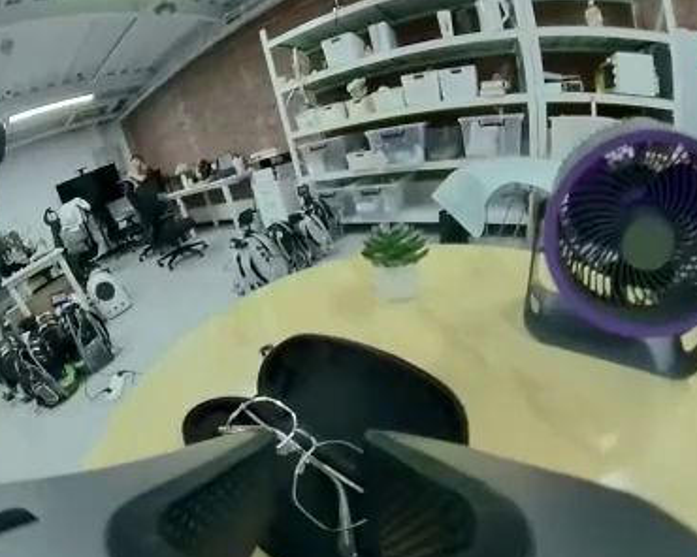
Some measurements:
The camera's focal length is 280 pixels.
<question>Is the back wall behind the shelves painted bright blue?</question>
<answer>No, the wall behind the shelves is reddish-brown brick.</answer>
<question>does the point at [356, 379] exceed 0.3 feet in distance from the camera</question>
<answer>Yes</answer>
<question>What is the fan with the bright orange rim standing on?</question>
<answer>The fan's rim is purple; it stands on the yellow table.</answer>
<question>Compute the norm of the vector from the point at [343, 79] to the point at [356, 379]. Give it in feet. Number only.</question>
<answer>9.1</answer>
<question>How far from the point at [453, 318] is the point at [219, 138] (feet)? Number only.</question>
<answer>14.1</answer>
<question>The point at [219, 138] is further than the point at [340, 245] by how much (feet)? Number only.</question>
<answer>3.6</answer>
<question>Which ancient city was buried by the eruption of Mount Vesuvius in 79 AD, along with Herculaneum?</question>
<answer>Pompeii</answer>
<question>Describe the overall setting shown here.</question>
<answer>This is a workshop or office-like room with a rounded table in the foreground holding several items. Behind it are tall white shelves full of storage bins, and to the left are desks, an office chair and bags on a grey floor.</answer>
